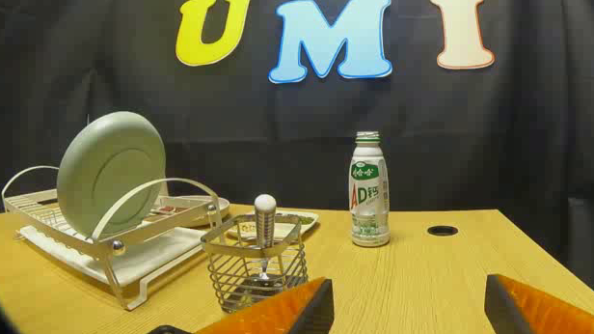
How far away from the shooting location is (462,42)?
0.700 m

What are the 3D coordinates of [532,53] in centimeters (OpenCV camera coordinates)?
(60.7, -36.5, 62.5)

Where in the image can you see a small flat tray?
(283, 228)

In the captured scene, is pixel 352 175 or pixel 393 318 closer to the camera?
pixel 393 318

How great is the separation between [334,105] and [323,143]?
0.383 ft

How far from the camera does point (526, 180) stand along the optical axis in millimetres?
660

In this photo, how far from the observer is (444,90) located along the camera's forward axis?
0.726 metres

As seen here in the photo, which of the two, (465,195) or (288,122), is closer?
(465,195)

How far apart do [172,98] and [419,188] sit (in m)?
0.833

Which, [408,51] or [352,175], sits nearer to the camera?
[352,175]

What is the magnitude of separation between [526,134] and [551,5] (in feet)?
1.553

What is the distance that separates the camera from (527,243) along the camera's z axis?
36.4 cm

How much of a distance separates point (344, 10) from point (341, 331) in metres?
0.873

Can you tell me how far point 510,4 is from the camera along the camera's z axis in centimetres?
63.3

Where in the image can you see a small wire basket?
(256, 270)

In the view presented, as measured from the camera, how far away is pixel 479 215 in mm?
572

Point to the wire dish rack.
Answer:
[107, 241]

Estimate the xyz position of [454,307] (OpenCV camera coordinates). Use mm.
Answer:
(135, 156, 244)

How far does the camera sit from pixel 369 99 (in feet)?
2.591

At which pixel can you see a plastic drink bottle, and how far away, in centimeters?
(368, 191), 45.5 centimeters

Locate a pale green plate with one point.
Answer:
[110,174]

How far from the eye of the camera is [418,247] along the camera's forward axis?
43.9 cm
